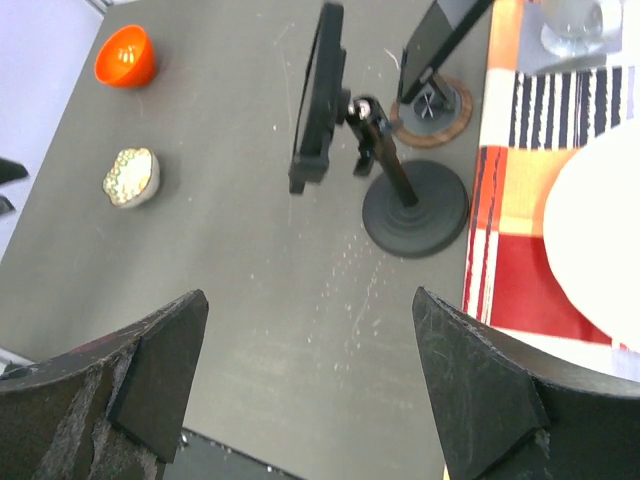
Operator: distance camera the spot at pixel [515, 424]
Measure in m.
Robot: 0.07 meters
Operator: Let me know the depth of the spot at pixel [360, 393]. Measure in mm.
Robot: 395 millimeters
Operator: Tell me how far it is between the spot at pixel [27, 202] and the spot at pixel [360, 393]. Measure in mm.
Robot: 723 millimeters
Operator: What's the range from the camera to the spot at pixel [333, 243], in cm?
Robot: 46 centimeters
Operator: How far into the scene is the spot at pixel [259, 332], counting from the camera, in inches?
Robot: 18 inches
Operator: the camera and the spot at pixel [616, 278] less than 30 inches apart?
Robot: yes
